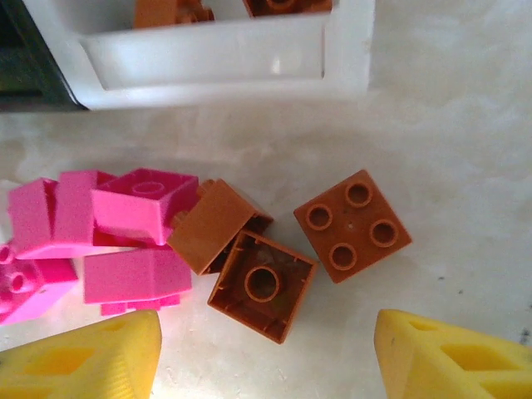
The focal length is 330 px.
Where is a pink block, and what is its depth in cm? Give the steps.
Location: (137, 204)
Endpoints: (92, 198), (180, 211)
Apparent span = √((180 − 92)² + (211 − 198)²) = 89 px
Physical span ≈ 3.5 cm
Depth = focal length × physical span / apparent span = 330 × 3.5 / 89 = 13.0 cm
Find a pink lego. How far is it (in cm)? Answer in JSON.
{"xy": [34, 284], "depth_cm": 14.8}
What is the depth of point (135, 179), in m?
0.146
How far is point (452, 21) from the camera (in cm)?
13.9
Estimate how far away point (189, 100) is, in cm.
13.0
